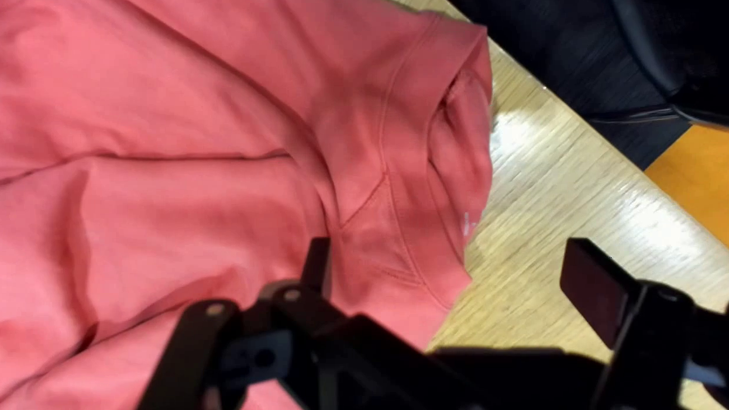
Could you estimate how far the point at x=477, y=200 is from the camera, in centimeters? Looks like 23.6cm.
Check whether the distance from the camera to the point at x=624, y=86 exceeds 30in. Yes.
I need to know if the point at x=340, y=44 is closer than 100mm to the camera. No.
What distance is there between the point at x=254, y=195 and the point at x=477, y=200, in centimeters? About 12.6cm apart.
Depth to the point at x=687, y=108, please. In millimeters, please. That's 518mm.
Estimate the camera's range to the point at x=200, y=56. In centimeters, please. It's 22.3cm away.
